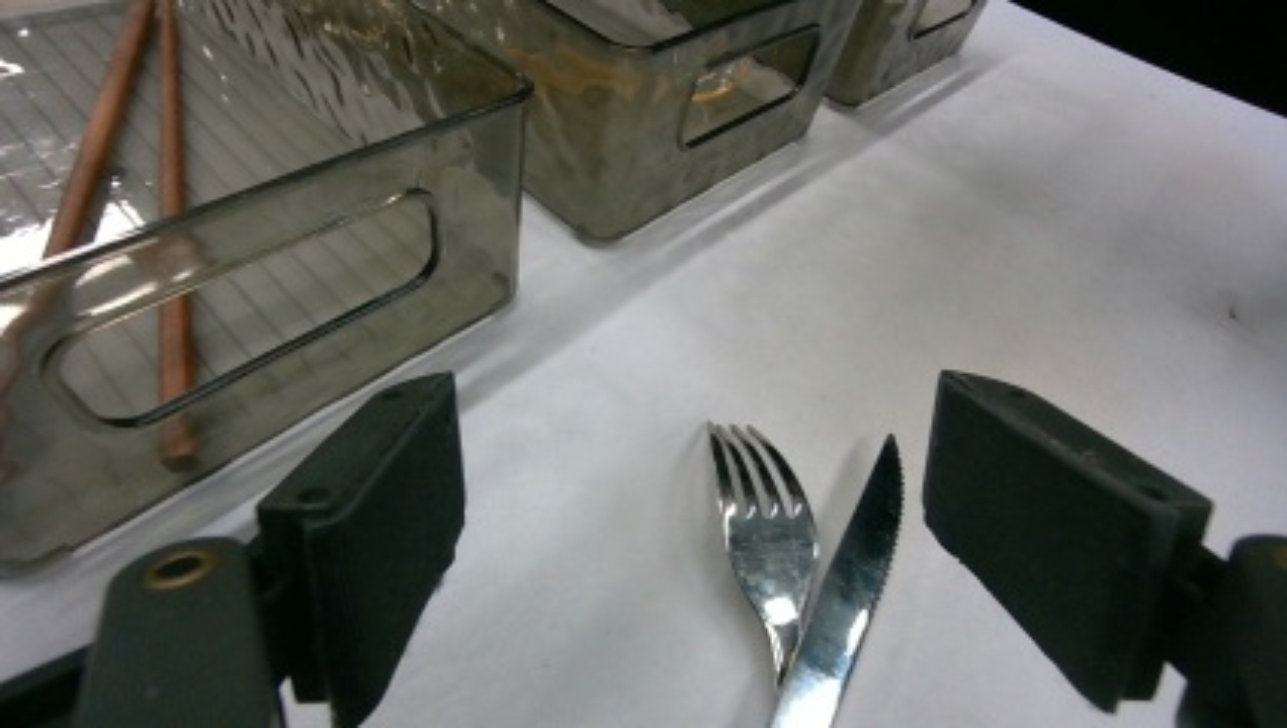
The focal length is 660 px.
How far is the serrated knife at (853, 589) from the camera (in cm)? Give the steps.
Physical size ≈ 1.5 cm
Opposite edges: (824, 578), (878, 598)
Size in the image = √((878 - 824)² + (598 - 578)²) = 58 px
Depth = focal length · physical size / size in the image = 660 · 1.5 / 58 = 17.1 cm
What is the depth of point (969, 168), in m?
0.33
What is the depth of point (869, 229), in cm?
28.6
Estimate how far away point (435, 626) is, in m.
0.15
